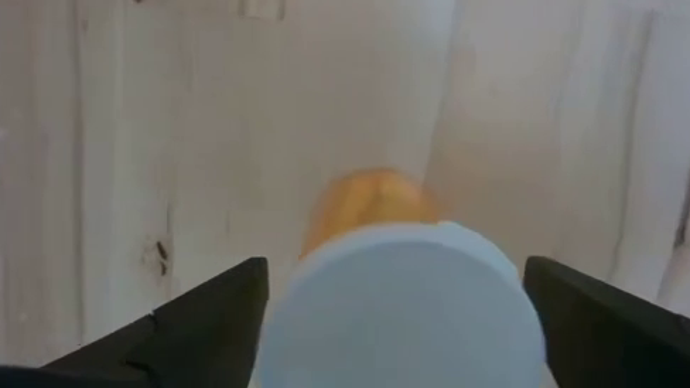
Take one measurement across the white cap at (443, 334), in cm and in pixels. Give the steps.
True span: about 4.2 cm
Opposite edges: (263, 334), (542, 334)
Apparent span = 542 - 263 = 279 px
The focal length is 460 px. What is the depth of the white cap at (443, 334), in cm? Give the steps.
Depth = focal length * true span / apparent span = 460 * 4.2 / 279 = 6.9 cm
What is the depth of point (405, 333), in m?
0.068
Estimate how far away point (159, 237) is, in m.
0.133
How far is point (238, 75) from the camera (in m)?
0.122
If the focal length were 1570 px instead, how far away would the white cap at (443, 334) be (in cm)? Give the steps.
Depth = focal length * true span / apparent span = 1570 * 4.2 / 279 = 23.6 cm
